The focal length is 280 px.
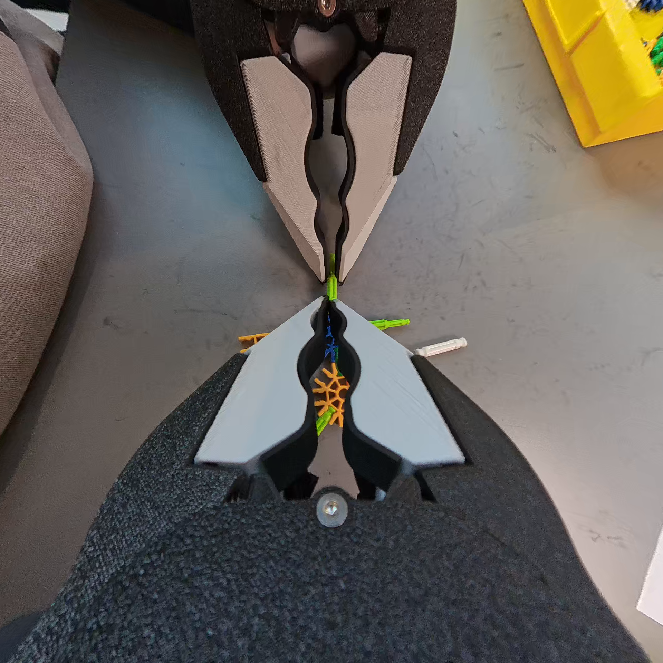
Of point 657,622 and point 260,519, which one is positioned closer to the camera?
point 260,519

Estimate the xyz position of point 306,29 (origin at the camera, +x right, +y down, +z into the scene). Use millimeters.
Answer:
(-10, -118, 108)

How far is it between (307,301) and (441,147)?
0.488 ft

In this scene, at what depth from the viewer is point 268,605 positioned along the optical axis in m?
0.041

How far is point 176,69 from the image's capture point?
18.2cm

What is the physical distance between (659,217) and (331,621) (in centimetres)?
33.4

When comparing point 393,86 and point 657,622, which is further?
point 657,622

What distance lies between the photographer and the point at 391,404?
7.9 centimetres

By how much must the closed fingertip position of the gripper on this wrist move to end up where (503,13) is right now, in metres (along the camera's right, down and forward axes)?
(0.137, -0.238, 0.068)

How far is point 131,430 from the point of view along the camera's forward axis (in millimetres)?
153

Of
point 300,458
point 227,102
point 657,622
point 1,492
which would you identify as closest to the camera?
point 300,458

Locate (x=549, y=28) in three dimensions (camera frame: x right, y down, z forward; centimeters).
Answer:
(16.3, -22.6, 20.8)

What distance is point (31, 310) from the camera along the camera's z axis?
133 mm

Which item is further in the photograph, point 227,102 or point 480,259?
point 480,259

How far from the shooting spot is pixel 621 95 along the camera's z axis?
0.170 metres

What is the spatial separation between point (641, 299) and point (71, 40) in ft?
1.390

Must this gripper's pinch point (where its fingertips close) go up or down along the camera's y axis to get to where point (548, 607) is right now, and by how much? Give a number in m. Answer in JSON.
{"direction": "down", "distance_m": 0.055}

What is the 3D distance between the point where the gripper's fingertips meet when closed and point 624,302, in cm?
21.8

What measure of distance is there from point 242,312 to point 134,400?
0.076 m

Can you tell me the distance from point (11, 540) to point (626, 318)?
39.5 cm

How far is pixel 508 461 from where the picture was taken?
2.53 inches

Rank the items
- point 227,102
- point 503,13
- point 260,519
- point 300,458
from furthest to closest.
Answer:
1. point 503,13
2. point 227,102
3. point 300,458
4. point 260,519

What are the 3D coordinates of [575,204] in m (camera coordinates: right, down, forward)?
(0.181, -0.094, 0.207)

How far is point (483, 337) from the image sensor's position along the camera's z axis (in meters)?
0.185

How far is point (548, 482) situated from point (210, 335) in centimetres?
23.1

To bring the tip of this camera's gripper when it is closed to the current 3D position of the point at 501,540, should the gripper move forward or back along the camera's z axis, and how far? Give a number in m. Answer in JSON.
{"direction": "back", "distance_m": 0.102}

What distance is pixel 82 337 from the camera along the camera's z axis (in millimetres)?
155
